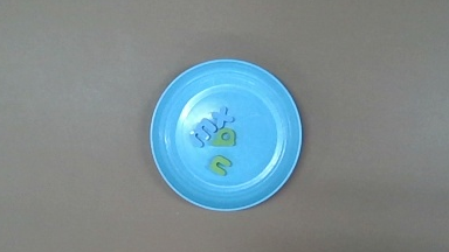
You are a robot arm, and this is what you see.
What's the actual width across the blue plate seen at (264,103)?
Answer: 20.0 cm
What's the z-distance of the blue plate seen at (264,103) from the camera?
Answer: 60.6 cm
